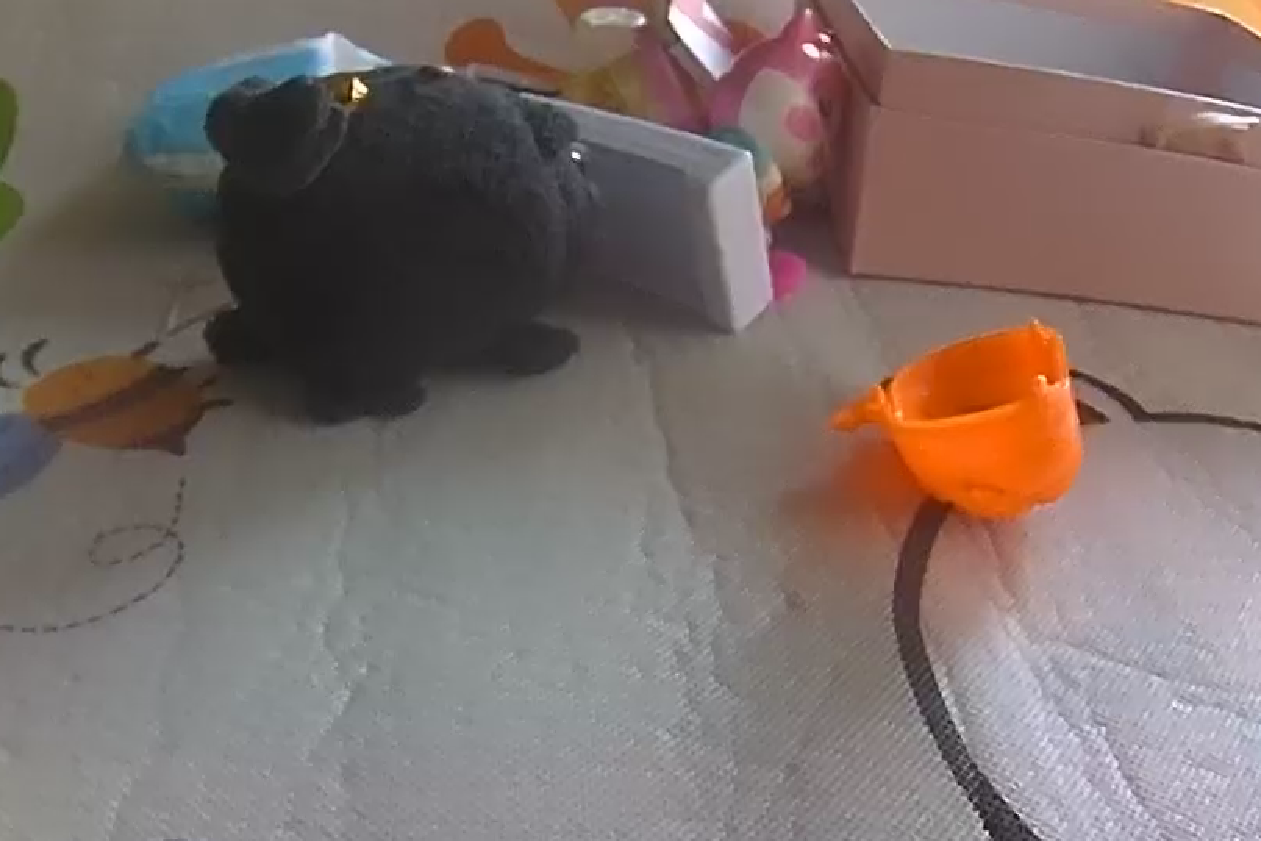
Input: Of the cartoon play mat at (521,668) and the open pink box at (1130,199), which is a longer way from the camera?
Output: the open pink box
Input: What is the distance between the camera and the black plush toy?
Output: 24 cm
Input: distance between the orange cup at (974,425) and the white box at (677,230)?
Output: 10 cm
Input: How much is the width of the black plush toy?
Output: 8 cm
Input: What is the direct line distance between the cartoon play mat and the black plush toy at (396,246)?
Output: 10 cm
